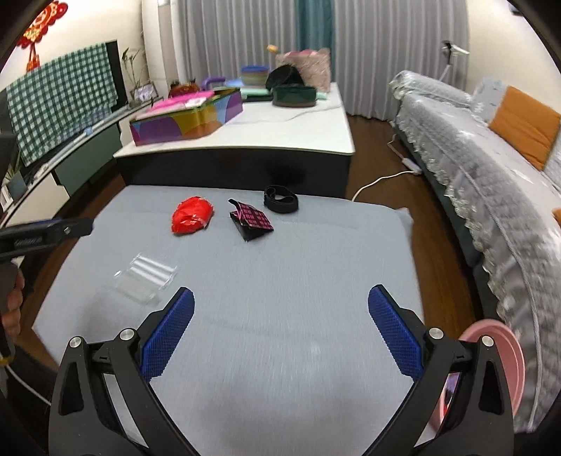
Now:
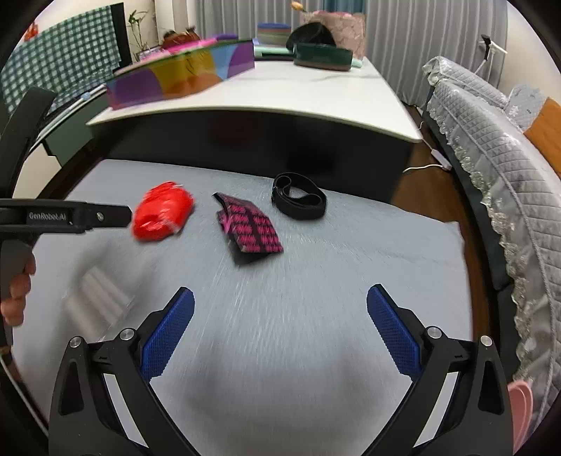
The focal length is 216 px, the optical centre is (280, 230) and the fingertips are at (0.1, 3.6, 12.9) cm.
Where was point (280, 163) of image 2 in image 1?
[267, 180]
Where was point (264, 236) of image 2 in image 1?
[261, 221]
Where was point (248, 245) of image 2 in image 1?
[253, 225]
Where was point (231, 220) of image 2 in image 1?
[242, 212]
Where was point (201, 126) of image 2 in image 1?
[213, 159]
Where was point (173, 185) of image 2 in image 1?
[199, 198]
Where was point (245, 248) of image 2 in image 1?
[251, 226]
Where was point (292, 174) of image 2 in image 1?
[275, 186]
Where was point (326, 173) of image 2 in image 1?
[298, 184]
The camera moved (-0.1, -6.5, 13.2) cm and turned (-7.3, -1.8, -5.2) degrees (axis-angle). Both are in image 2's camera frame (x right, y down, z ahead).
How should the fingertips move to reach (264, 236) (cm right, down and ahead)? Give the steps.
Match in image 1: (261, 221)
Lens distortion: small
Corrected for the turn = (261, 221) rotated by (7.3, 1.8, 5.2) degrees = (270, 192)
Shift in y = 192 - 236 = -44 px
Pixels from centre = 192 - 230 = -38 px
Depth = (focal length * move down - pixels from centre * move ahead) / shift = (216 * (-6.5) - (-38) * 13.2) / (-44) = (-1404 - (-501.6)) / (-44) = -902.4 / (-44) = 20.5 cm
Right of the camera = (x - centre x) * depth / focal length = (264 - 280) * 20.5 / 216 = -1.5 cm
Down from the camera = (y - centre y) * depth / focal length = (236 - 230) * 20.5 / 216 = 0.6 cm
From the fingertips = (right, down, depth) - fingertips = (-1.5, 0.6, 20.5) - (0.1, 3.6, 12.9) = (-1.6, -3.0, 7.6) cm
Between the fingers? no
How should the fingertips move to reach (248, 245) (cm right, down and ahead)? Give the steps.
Match in image 1: (253, 225)
Lens distortion: small
Corrected for the turn = (253, 225) rotated by (7.3, 1.8, 5.2) degrees = (261, 195)
Shift in y = 195 - 245 = -50 px
Pixels from centre = 195 - 230 = -35 px
Depth = (focal length * move down - pixels from centre * move ahead) / shift = (216 * (-6.5) - (-35) * 13.2) / (-50) = (-1404 - (-462)) / (-50) = -942 / (-50) = 18.8 cm
Right of the camera = (x - centre x) * depth / focal length = (248 - 280) * 18.8 / 216 = -2.8 cm
Down from the camera = (y - centre y) * depth / focal length = (245 - 230) * 18.8 / 216 = 1.3 cm
From the fingertips = (right, down, depth) - fingertips = (-2.8, 1.3, 18.8) - (0.1, 3.6, 12.9) = (-2.9, -2.3, 5.9) cm
Between the fingers? no
